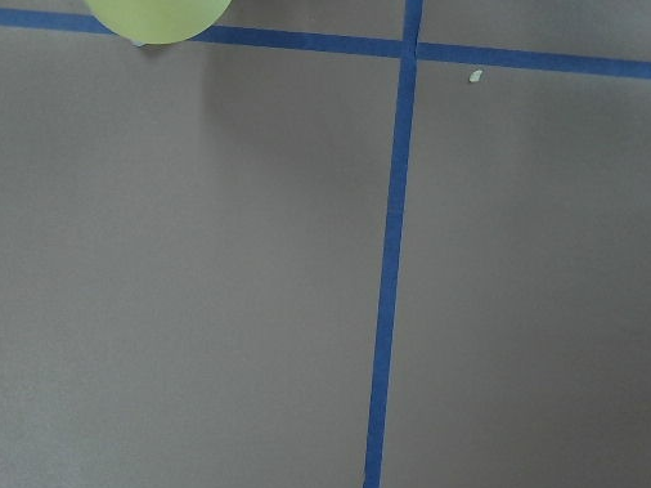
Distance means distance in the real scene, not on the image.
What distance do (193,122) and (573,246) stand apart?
0.233 m

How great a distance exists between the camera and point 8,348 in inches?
13.72

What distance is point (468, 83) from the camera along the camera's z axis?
35.0cm

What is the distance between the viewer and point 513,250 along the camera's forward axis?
35.5 centimetres

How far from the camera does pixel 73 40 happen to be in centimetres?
34.2

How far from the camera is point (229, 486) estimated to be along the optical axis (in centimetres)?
35.6

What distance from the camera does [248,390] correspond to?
35.4 centimetres

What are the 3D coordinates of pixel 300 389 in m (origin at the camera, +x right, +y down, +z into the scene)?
(-0.015, 0.086, 0.355)

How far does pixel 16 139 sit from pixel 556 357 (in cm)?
34.2

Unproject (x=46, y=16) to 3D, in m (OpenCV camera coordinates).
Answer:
(-0.160, -0.131, 0.340)

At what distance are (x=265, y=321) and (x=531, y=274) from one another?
0.521ft

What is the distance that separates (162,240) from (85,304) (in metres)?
0.060

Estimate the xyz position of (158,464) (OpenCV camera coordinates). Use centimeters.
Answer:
(-10.0, 13.2, 35.4)

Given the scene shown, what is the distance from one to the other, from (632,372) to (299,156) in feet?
0.771

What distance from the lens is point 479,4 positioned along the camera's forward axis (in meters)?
0.348

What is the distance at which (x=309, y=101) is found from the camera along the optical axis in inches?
13.68

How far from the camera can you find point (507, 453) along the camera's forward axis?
360mm

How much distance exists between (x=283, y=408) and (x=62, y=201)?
0.178 m
